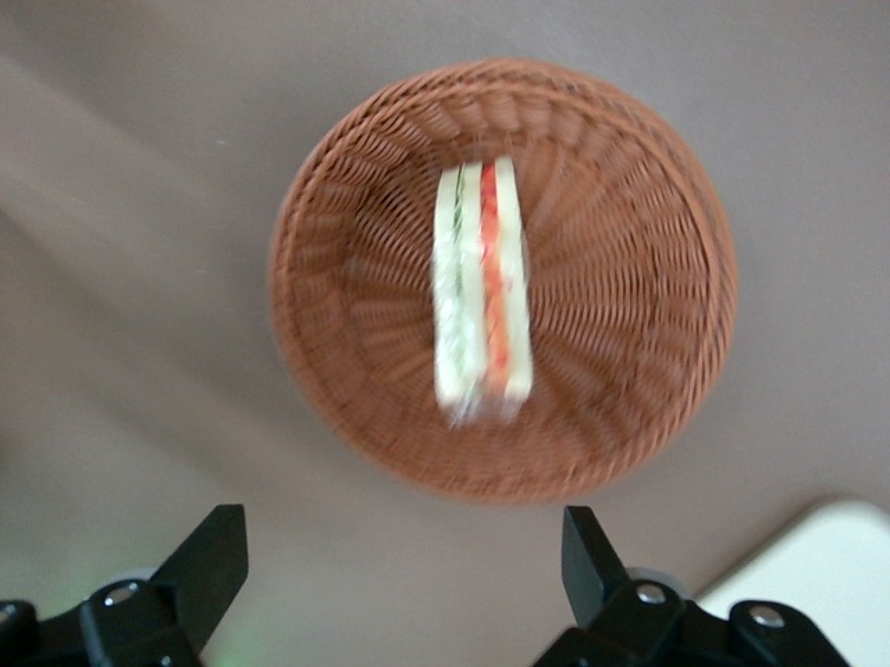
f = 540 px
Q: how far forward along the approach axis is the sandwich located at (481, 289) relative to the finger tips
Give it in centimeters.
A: 13.7 cm
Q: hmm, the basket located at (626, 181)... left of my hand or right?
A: right
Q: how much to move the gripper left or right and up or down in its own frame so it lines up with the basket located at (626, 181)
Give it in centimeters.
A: right by 12.3 cm, up by 12.1 cm
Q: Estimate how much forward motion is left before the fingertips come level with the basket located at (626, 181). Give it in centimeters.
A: 19.2 cm
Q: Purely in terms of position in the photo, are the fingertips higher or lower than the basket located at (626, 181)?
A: lower
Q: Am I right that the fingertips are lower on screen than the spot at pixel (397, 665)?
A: no
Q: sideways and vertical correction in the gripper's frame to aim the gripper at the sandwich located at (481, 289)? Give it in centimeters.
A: right by 3.1 cm, up by 5.8 cm
